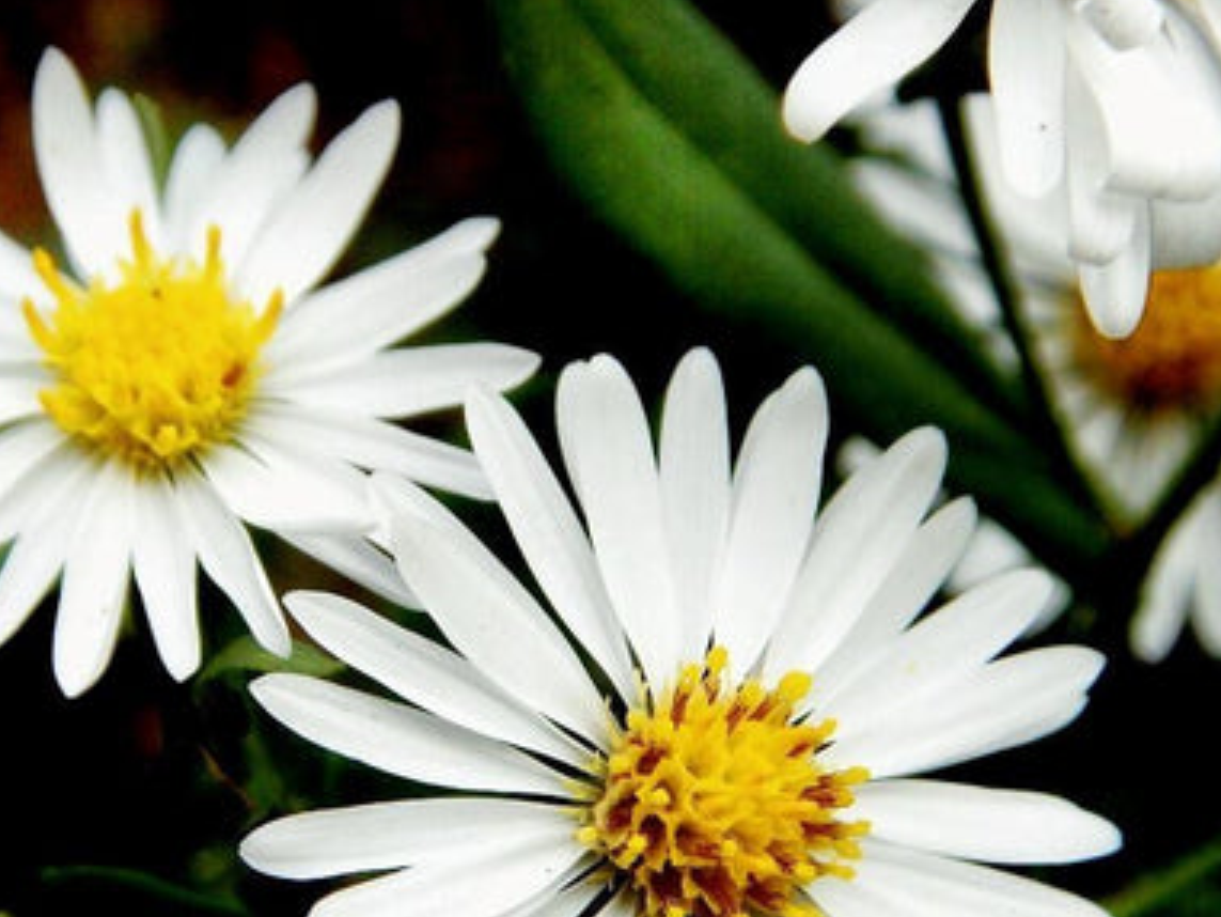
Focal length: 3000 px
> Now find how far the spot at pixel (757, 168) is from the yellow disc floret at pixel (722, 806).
28 mm
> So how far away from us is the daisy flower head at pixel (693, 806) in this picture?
98 mm
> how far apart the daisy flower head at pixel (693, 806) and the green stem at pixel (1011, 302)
26 mm
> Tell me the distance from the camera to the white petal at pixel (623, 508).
95 mm
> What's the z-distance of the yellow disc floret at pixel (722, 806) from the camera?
98 mm
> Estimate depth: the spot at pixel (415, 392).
102 mm
